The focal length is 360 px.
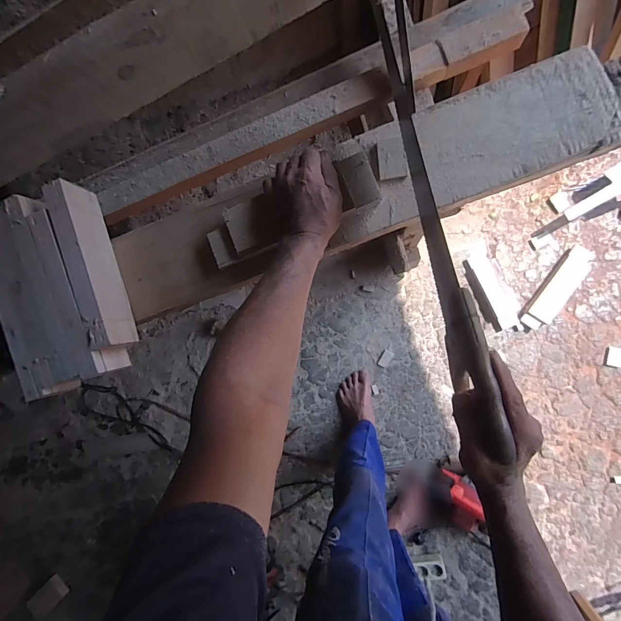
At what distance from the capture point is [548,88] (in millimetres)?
464

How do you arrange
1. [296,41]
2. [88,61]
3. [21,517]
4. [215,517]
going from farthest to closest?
[21,517]
[296,41]
[88,61]
[215,517]

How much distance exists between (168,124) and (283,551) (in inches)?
56.85

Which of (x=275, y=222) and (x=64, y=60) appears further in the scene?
(x=64, y=60)

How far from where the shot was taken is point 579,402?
1.078m

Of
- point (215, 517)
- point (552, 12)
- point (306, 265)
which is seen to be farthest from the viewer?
point (552, 12)

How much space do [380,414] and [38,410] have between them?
126.4cm

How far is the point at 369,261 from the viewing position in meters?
1.163

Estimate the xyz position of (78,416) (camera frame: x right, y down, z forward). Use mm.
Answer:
(-840, 383, 1286)

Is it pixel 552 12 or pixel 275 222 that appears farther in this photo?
pixel 552 12

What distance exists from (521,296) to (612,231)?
12.71 inches

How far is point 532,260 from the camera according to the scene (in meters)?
1.108

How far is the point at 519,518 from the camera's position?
0.354 metres

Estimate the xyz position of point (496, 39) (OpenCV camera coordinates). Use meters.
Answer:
(0.284, -0.414, 0.543)

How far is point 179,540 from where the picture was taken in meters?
0.202

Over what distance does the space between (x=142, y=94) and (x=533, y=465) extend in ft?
4.593

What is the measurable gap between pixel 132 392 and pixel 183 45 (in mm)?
1081

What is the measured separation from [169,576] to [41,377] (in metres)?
0.451

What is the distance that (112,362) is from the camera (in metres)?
0.523

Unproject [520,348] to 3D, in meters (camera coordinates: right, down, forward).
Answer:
(0.656, 0.119, 1.110)

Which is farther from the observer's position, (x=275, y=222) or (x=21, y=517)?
(x=21, y=517)

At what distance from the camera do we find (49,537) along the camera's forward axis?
130.3 cm

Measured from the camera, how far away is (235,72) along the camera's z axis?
109.7cm
